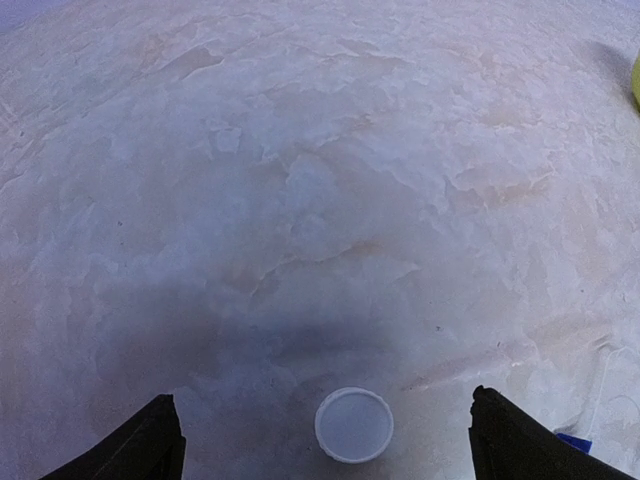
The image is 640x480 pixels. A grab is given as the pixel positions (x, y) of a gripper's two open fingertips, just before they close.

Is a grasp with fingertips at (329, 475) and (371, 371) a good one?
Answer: Yes

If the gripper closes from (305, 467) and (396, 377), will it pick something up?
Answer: Yes

